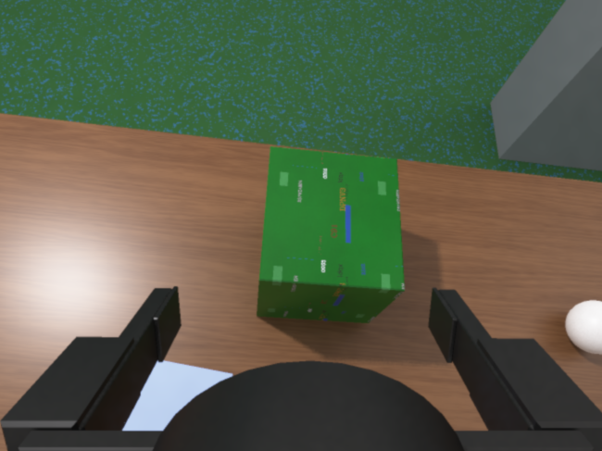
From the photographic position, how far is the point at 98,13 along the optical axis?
55.09 inches

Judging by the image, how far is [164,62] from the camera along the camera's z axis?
1345mm

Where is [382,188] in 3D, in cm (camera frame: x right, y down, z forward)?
(5.2, -2.4, 28.4)

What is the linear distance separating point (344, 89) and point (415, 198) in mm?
1070

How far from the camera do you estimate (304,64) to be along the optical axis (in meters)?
1.41

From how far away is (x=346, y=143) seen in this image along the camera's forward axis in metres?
1.29

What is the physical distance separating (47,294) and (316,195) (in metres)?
0.21

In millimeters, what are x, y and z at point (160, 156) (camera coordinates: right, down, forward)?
(-119, -58, 377)

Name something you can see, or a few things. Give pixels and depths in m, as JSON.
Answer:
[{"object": "box", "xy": [330, 237], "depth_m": 0.265}, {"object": "ball", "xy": [596, 327], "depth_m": 0.316}]

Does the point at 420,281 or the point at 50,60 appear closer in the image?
the point at 420,281

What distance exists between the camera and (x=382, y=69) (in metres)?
1.43

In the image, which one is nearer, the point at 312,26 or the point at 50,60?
the point at 50,60

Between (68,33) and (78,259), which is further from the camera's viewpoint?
(68,33)

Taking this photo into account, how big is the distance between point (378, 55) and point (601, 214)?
119.1 cm

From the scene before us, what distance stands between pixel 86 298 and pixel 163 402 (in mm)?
116

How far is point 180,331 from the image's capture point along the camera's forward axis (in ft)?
1.04

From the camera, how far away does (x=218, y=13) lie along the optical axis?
145.7cm

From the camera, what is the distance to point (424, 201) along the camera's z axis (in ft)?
1.27
